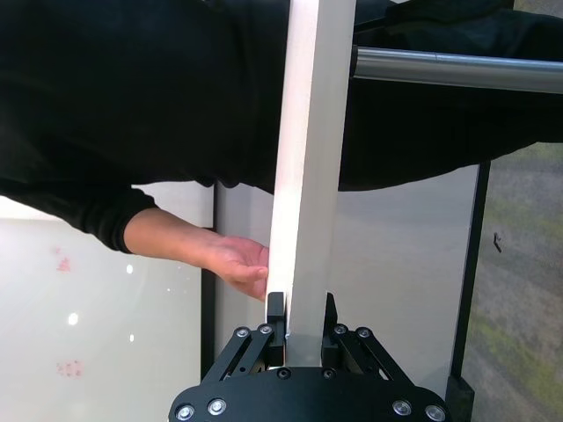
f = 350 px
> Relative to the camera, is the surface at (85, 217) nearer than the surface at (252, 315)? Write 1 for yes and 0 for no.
1
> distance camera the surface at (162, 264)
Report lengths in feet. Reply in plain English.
Its depth is about 4.2 feet.
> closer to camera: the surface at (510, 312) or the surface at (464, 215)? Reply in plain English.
Closer: the surface at (510, 312)
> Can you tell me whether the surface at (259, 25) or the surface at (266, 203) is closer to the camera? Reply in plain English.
The surface at (259, 25), by the look of it.
